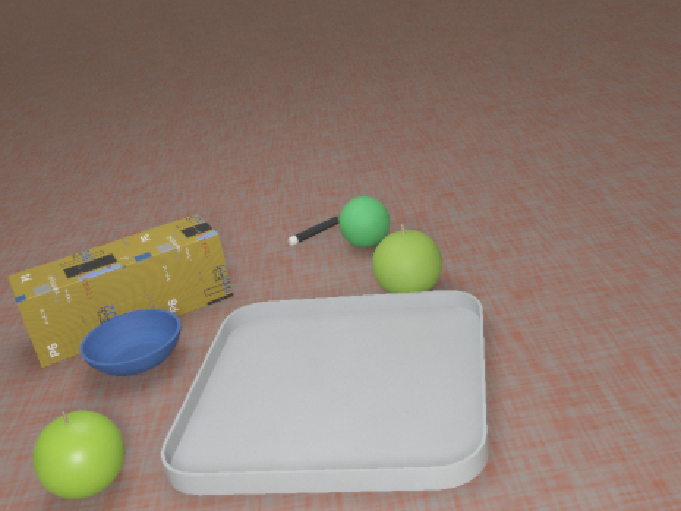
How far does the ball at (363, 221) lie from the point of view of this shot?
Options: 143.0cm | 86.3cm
86.3cm
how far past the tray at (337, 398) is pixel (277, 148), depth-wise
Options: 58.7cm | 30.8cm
58.7cm
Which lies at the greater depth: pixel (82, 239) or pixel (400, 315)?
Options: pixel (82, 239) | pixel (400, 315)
pixel (82, 239)
